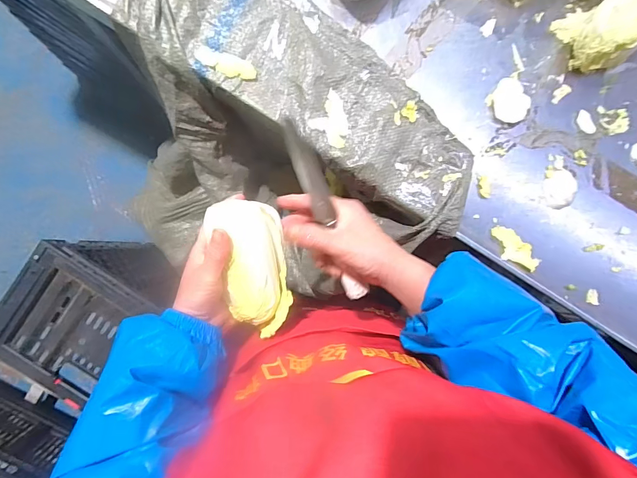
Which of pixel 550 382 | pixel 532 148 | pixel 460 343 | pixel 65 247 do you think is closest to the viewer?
pixel 550 382

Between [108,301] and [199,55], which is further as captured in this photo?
[108,301]

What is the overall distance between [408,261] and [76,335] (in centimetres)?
60.7

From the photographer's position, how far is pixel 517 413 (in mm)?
246

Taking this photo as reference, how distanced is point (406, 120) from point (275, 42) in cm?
18.5

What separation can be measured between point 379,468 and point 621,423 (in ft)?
0.56

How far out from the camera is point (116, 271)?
71.9 centimetres

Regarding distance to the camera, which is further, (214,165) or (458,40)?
(214,165)

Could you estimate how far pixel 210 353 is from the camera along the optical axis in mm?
373

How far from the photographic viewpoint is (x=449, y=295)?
0.35 metres

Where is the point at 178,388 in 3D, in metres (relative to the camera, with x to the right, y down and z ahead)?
(-0.126, 0.134, 0.332)

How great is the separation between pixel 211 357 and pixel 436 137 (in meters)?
0.38

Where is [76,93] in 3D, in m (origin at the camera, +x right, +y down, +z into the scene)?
(-0.695, -0.410, 1.110)

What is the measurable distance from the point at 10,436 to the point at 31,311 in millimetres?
551

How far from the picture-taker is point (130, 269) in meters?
0.78

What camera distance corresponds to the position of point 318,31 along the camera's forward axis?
48.7 cm

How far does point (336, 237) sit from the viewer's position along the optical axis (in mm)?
378

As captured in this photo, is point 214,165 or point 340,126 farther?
point 214,165

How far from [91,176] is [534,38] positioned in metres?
1.15

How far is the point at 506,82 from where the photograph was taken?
50.8 cm

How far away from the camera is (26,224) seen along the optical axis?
1.15 m

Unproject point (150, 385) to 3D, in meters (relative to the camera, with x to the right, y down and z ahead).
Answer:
(-0.145, 0.127, 0.320)

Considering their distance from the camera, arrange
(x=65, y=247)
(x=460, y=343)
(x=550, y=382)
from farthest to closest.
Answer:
(x=65, y=247), (x=460, y=343), (x=550, y=382)
